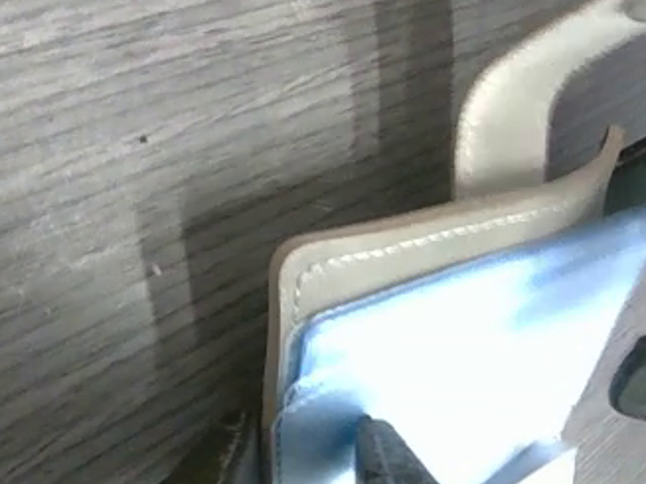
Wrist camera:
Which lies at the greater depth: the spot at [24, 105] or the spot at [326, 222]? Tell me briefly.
My answer is the spot at [326, 222].

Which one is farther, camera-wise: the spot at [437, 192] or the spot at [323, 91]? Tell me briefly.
The spot at [437, 192] is further.

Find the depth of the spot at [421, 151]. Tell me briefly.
That's 0.168 m.

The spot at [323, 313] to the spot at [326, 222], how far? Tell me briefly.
Around 0.026 m.

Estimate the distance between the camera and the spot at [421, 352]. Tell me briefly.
Maybe 0.152 m.

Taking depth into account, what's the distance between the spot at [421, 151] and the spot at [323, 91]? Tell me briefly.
I get 0.030 m.

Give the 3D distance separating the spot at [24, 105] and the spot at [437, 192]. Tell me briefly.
Straight line: 0.089 m.

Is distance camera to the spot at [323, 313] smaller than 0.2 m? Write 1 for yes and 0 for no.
1

